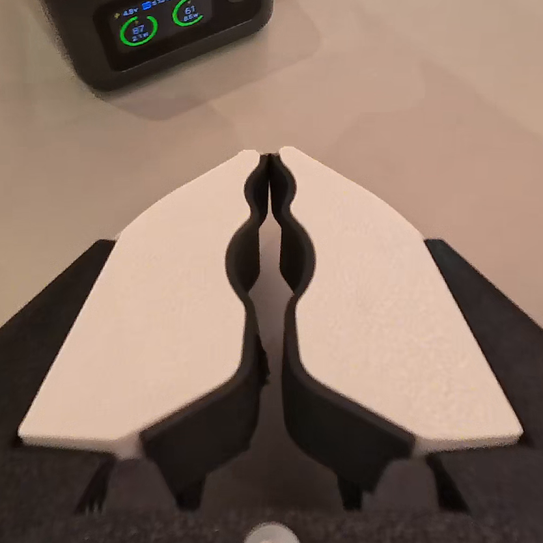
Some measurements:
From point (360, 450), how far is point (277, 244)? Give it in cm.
9.9 cm
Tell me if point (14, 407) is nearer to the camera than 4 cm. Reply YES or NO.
NO
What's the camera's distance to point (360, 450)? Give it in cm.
7.3 cm
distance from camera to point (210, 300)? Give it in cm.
8.5 cm
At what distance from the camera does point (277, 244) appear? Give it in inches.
6.5 in
